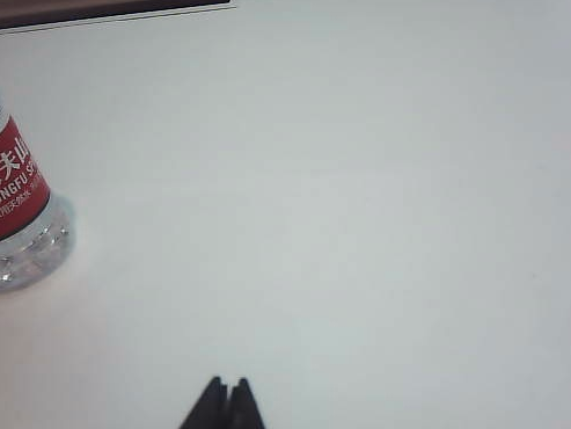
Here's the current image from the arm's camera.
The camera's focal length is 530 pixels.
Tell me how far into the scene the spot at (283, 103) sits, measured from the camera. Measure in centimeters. Somewhere near 40.8 centimeters.
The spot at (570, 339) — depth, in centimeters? I'd say 22.1 centimeters.
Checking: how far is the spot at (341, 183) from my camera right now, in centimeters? The depth is 32.1 centimeters.
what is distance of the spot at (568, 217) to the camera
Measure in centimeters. Estimated at 27.2 centimeters.
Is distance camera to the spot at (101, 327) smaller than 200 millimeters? No.
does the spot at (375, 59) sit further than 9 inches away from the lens Yes.
